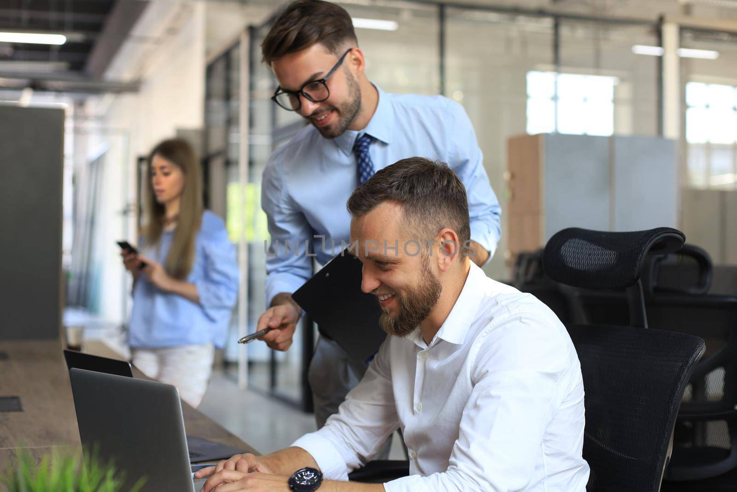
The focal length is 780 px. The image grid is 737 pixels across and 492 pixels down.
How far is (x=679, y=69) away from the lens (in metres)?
8.08

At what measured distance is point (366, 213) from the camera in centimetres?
137

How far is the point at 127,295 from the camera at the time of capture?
1114 cm

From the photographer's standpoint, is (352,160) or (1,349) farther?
(1,349)

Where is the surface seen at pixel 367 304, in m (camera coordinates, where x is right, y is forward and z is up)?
(0.00, 1.88, -0.14)

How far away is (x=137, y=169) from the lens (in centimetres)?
1084

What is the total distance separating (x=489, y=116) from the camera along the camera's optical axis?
7.13 meters

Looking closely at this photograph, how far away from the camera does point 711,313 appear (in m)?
2.35

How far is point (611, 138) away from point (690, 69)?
1714 millimetres

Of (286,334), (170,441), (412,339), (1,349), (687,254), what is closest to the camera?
(170,441)

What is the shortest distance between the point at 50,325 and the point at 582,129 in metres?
5.36

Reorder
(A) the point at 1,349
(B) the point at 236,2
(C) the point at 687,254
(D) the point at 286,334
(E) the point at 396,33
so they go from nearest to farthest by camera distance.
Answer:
(D) the point at 286,334, (C) the point at 687,254, (A) the point at 1,349, (E) the point at 396,33, (B) the point at 236,2

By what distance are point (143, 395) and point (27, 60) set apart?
43.7ft

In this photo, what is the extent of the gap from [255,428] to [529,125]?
377cm

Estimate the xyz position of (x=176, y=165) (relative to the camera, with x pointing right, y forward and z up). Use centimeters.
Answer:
(-81, 330, 34)

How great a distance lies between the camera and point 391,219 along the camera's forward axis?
1349 mm

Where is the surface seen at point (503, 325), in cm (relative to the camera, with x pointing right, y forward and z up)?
(23, 132, -13)

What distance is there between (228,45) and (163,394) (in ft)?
24.5

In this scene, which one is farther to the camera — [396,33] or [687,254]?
[396,33]

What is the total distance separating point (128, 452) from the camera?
1079 mm

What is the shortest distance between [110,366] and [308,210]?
0.93 metres

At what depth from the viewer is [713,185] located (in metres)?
8.12

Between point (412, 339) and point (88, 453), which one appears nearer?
point (88, 453)
